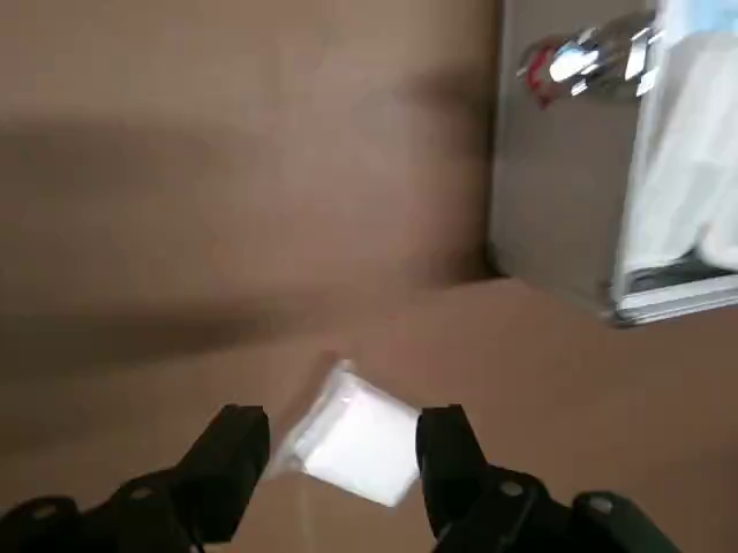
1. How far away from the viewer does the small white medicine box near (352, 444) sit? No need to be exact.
31 centimetres
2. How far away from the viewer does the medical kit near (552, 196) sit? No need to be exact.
25 centimetres
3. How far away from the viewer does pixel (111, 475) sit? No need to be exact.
28 centimetres
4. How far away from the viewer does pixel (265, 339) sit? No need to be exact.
29 centimetres
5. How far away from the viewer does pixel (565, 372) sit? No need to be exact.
40 centimetres
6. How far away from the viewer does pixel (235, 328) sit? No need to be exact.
28 centimetres
